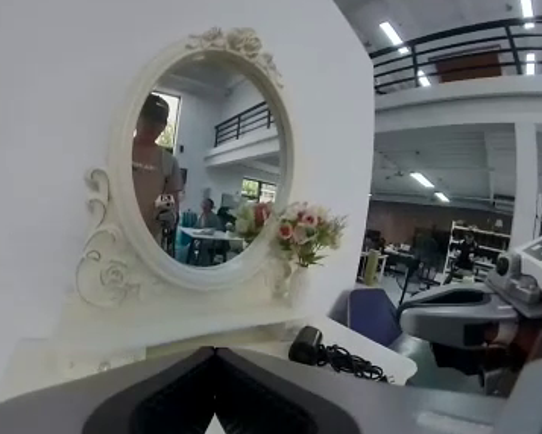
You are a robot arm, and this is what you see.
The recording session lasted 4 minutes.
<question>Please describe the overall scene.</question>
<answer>The photo shows a white dressing table with an ornate oval mirror and a vase of flowers, placed against a white wall. A black object with a coiled cord lies on the table. Behind it is a large indoor workspace with ceiling lights, shelving and an upper level with a dark railing.</answer>
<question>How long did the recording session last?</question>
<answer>4 minutes</answer>
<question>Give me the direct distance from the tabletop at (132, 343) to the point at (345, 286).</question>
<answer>40.0 inches</answer>
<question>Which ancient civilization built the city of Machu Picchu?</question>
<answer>Machu Picchu was built by the Inca civilization.</answer>
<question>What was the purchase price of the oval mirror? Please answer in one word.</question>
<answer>Unknown</answer>
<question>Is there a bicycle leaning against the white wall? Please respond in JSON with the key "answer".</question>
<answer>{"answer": "no"}</answer>
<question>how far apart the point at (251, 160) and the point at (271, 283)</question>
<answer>14.6 inches</answer>
